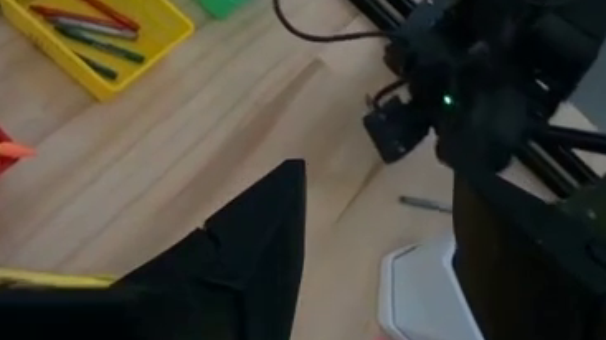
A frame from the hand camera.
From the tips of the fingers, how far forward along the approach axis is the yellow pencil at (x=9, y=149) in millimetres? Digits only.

259

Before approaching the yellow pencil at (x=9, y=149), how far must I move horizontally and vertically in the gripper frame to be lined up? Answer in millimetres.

254 to the left, 115 down

